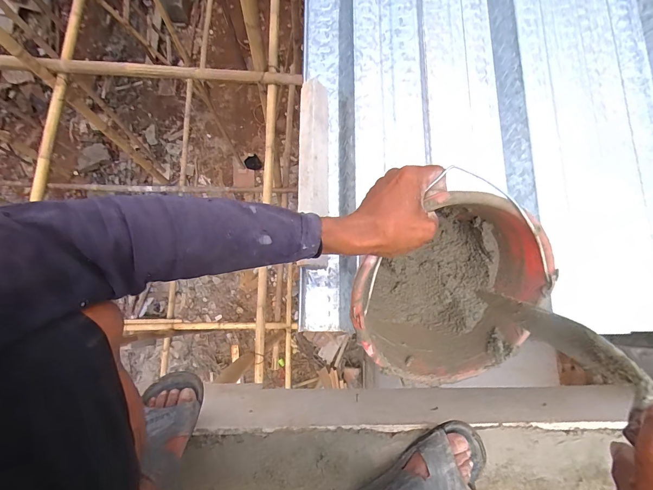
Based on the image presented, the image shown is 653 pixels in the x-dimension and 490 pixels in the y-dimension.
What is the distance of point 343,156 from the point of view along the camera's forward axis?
0.659 meters

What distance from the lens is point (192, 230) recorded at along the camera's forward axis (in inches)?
11.22

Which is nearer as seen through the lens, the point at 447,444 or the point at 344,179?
the point at 447,444

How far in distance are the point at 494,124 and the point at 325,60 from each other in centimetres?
37.6

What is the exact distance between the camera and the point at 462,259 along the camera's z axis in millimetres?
509

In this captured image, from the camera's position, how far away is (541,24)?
679mm

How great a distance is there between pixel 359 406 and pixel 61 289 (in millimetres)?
578

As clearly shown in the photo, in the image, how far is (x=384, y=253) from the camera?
0.334 meters

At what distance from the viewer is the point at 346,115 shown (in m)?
0.658

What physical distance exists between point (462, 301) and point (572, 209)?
13.55 inches

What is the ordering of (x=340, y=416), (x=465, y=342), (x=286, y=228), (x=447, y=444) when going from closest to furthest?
(x=286, y=228), (x=465, y=342), (x=447, y=444), (x=340, y=416)

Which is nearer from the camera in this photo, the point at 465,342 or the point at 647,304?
the point at 465,342

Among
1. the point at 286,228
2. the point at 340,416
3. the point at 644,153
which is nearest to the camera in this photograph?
the point at 286,228

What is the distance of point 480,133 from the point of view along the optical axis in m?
0.675

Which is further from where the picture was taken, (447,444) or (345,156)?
(345,156)

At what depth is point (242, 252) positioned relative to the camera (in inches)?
11.83

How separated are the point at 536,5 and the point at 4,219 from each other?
3.023ft

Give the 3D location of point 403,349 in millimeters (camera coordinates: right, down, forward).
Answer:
(106, 144, 462)

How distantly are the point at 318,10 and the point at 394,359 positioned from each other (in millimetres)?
727

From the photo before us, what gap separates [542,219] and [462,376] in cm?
38.2

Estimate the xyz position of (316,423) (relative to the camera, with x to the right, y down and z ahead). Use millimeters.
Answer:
(-17, 304, 576)

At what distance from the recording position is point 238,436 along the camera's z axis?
0.565m

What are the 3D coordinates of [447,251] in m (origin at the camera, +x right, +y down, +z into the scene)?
(0.185, 0.010, 0.514)
